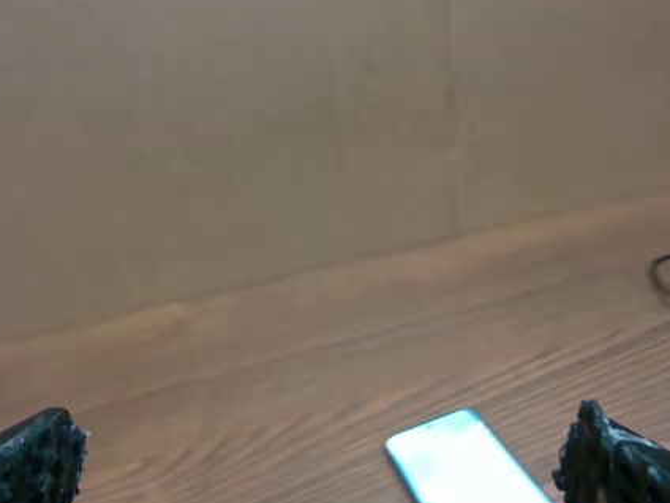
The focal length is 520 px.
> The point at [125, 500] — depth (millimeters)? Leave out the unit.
380
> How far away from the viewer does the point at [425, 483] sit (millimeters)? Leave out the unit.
350
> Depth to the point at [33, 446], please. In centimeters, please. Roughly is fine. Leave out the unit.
8
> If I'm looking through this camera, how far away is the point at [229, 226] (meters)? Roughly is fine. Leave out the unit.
0.62
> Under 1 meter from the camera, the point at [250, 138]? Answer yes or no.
yes
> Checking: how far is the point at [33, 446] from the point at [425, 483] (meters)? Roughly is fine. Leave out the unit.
0.32
